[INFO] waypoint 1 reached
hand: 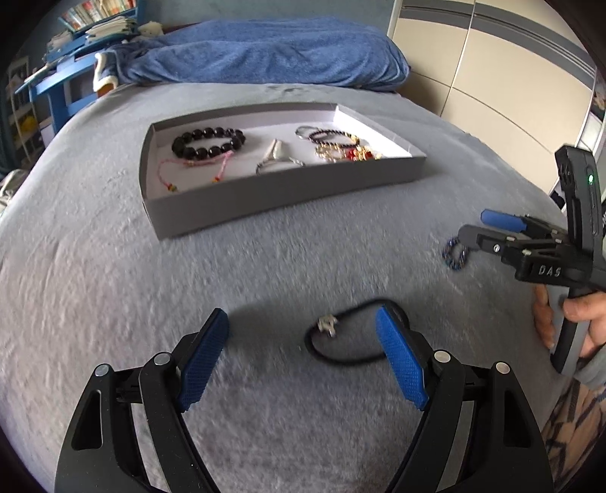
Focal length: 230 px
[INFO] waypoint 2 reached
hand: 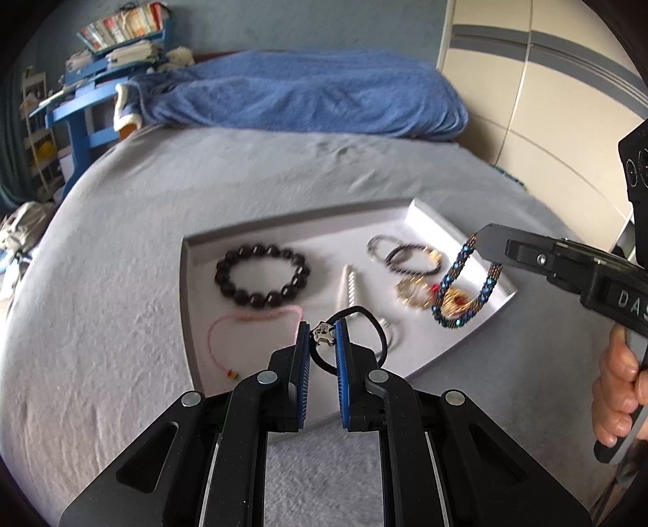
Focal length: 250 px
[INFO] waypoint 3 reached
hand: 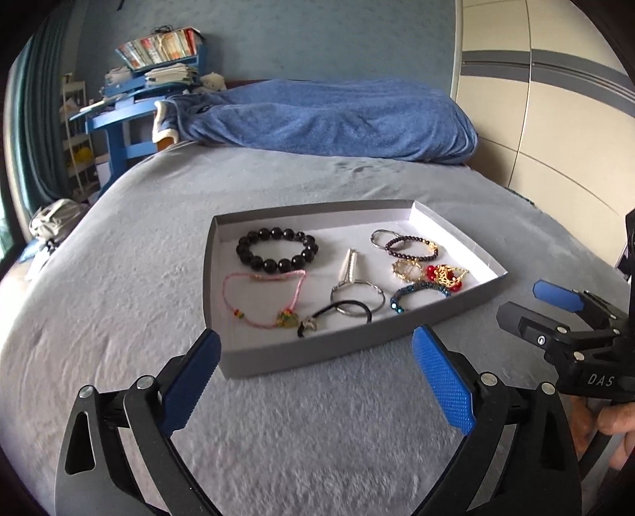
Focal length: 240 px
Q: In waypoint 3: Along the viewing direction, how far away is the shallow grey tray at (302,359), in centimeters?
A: about 15.2 cm
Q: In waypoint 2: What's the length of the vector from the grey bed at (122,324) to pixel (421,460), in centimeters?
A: about 24.1 cm
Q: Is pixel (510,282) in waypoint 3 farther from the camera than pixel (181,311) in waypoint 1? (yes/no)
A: yes
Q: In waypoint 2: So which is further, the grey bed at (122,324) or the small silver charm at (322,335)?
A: the grey bed
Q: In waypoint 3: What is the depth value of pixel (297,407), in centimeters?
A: about 13.6 cm
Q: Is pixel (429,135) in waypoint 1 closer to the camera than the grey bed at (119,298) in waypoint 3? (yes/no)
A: no
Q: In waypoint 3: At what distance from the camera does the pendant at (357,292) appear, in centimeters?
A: about 22.8 cm
